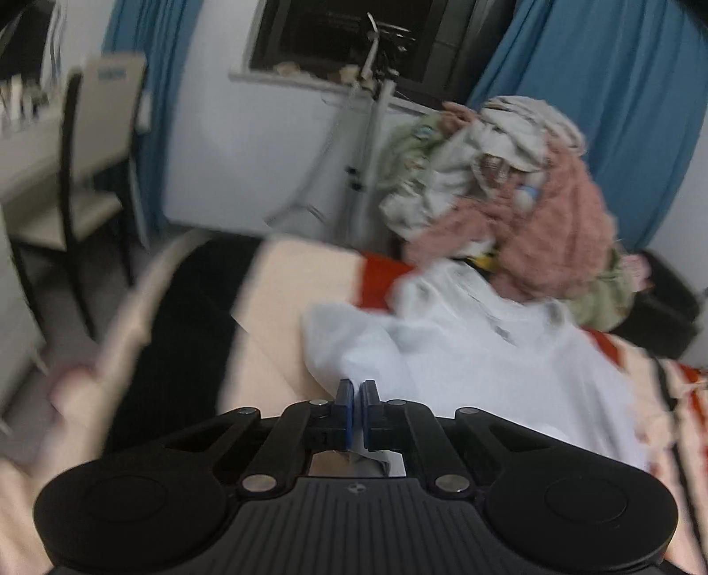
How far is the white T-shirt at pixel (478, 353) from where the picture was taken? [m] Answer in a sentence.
The camera is separated from the white T-shirt at pixel (478, 353) by 0.326 meters.

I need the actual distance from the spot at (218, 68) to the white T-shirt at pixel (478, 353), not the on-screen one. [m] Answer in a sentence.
The distance separating the spot at (218, 68) and the white T-shirt at pixel (478, 353) is roughly 1.487 meters.

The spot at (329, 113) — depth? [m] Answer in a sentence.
Looking through the camera, the spot at (329, 113) is about 1.184 meters away.

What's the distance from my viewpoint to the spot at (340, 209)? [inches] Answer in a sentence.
Along the camera's viewing axis, the spot at (340, 209) is 52.0 inches out.

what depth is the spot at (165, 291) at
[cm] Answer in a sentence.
From where the picture was taken, the spot at (165, 291) is about 25.3 centimeters away.

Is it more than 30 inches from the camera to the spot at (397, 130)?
yep

